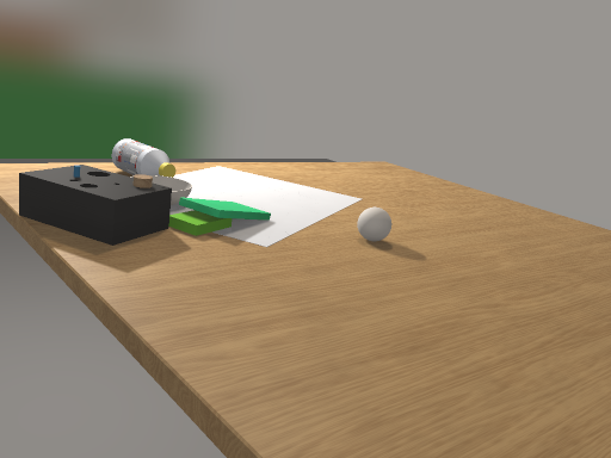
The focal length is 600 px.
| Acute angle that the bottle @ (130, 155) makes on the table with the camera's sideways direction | 44° |
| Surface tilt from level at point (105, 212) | 90° |
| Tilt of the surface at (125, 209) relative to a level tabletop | 90° |
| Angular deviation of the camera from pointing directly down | 74° |
